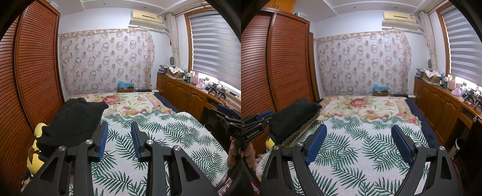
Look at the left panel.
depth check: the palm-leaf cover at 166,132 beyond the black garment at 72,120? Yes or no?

yes

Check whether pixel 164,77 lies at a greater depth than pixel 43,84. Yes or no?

yes

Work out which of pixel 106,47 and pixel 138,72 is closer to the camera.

pixel 106,47

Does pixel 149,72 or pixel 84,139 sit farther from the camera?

pixel 149,72

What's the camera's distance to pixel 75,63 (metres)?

around 1.80 meters

